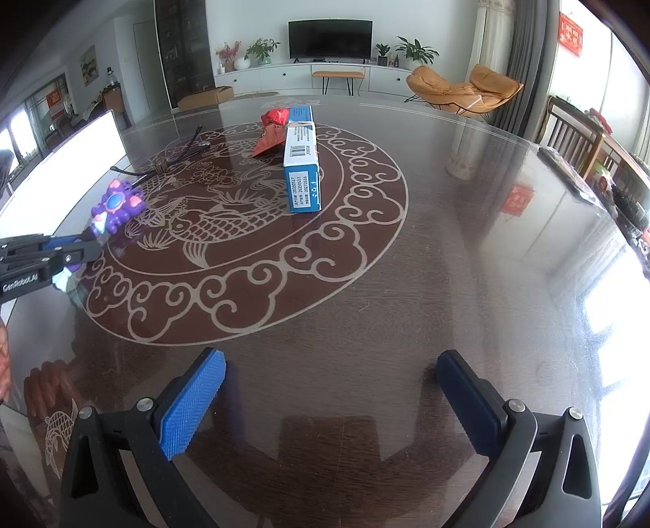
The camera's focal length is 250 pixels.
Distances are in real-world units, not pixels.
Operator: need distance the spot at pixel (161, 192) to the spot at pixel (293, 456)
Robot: 26.0 cm
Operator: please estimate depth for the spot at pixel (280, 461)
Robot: 8.6 cm
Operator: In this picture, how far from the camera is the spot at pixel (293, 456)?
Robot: 8.8 cm
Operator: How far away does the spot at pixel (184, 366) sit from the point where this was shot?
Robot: 11.0 cm
